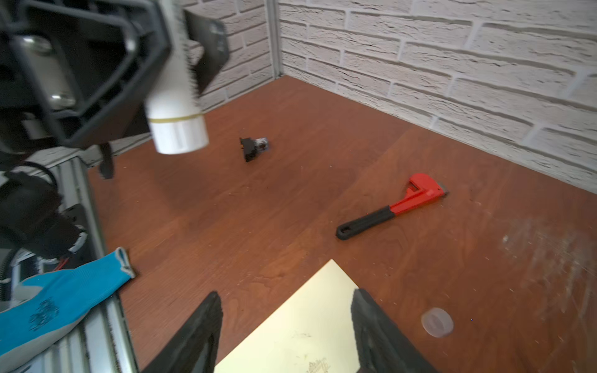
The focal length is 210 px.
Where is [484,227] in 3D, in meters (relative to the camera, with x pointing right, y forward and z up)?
(0.336, 0.352, -0.071)

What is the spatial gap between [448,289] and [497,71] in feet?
1.39

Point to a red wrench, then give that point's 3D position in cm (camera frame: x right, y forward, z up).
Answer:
[394,207], at (19.7, 37.9, -4.3)

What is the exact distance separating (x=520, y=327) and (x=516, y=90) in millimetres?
405

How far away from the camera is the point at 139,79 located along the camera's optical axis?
0.09 m

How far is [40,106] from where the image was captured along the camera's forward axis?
9.8 centimetres

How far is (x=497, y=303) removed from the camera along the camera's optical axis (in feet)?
0.92

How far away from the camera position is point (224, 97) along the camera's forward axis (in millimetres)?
801

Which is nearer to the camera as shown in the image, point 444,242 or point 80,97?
point 80,97

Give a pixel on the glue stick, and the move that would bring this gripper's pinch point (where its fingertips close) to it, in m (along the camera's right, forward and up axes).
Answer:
(176, 123), offset (-0.050, 0.003, 0.076)

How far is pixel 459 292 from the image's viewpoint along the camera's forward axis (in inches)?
11.55

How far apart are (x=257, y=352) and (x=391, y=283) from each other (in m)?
0.21

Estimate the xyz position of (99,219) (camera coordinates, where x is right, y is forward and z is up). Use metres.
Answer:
(-0.386, 0.433, -0.074)

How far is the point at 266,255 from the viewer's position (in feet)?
1.16

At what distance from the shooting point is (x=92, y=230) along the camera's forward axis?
1.345 ft

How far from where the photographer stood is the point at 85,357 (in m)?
0.28

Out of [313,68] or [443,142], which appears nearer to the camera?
[443,142]

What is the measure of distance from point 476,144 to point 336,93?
1.315 ft

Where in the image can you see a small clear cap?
(437, 322)

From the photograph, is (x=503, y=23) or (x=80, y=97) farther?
(x=503, y=23)
